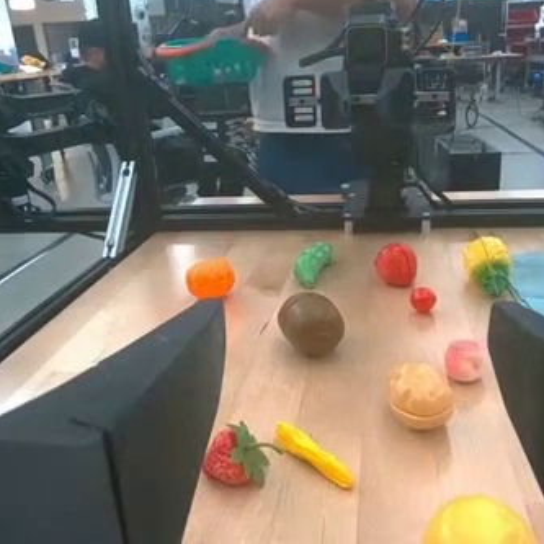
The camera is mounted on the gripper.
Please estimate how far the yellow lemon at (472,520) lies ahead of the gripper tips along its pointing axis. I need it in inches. 3.4 in more.
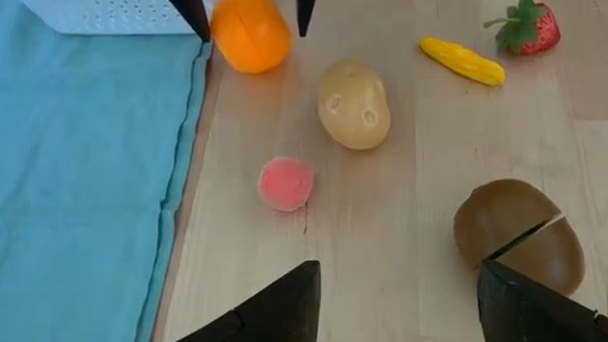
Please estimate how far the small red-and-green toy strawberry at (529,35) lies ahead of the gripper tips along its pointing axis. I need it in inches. 7.2 in more.
